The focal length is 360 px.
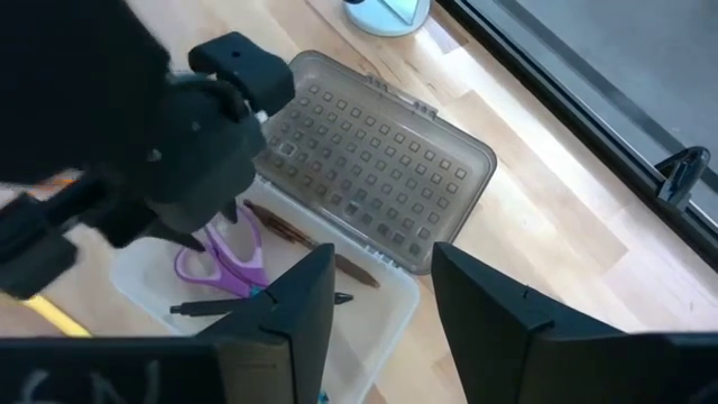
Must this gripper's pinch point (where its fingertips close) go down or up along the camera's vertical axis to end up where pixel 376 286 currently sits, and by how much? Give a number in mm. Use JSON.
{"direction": "down", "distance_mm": 55}

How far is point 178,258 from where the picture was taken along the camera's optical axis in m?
0.316

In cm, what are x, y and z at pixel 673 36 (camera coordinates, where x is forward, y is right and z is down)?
(176.3, 153.6, -80.3)

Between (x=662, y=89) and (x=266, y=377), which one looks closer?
(x=266, y=377)

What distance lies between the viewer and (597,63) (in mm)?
1691

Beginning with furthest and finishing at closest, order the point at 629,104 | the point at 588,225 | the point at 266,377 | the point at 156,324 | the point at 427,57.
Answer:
the point at 629,104
the point at 427,57
the point at 588,225
the point at 156,324
the point at 266,377

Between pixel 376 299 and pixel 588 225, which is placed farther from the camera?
pixel 588 225

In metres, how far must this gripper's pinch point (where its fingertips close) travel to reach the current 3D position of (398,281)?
0.218

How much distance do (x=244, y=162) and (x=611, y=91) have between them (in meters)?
1.977

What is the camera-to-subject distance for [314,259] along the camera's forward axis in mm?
91

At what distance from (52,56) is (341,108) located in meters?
0.297

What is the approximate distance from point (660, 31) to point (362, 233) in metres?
2.234

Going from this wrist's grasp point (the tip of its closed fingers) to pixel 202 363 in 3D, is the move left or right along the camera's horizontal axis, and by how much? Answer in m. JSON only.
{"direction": "left", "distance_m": 0.025}

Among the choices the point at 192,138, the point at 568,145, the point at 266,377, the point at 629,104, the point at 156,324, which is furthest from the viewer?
the point at 629,104

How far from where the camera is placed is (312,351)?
0.072 metres

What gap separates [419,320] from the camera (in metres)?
0.310

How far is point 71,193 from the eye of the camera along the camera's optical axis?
0.559 feet

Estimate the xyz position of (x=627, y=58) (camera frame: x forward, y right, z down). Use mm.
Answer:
(1706, 1272, -672)

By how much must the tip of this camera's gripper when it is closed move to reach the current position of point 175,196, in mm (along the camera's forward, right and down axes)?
(47, -89, -21)

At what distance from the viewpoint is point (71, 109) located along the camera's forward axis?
106 mm

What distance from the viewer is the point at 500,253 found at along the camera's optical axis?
0.336m

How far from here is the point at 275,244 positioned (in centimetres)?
32.4

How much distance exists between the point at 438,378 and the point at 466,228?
0.436 ft

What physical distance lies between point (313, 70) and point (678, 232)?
15.76 inches

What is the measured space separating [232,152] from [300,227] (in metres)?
0.171

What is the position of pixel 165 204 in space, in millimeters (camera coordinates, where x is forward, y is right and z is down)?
(157, -83, 1)
